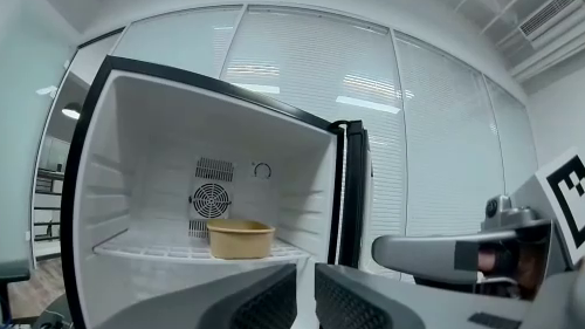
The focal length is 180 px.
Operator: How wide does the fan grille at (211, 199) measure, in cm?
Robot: 8.5 centimetres
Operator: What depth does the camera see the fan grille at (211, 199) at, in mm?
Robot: 379 millimetres
